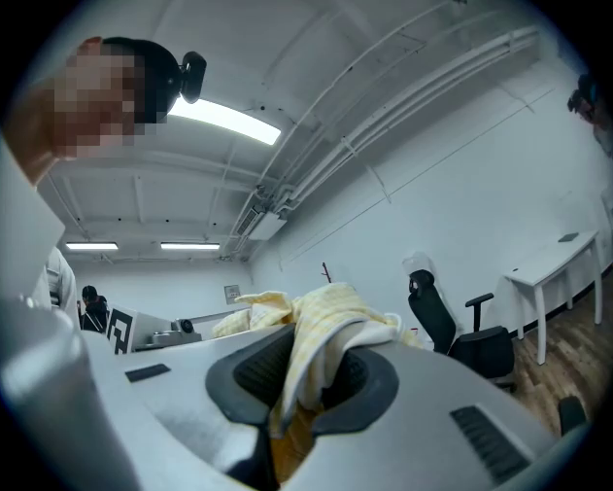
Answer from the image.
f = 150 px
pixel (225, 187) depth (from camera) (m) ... 2.13
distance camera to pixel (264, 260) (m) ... 3.90
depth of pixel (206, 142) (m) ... 1.58
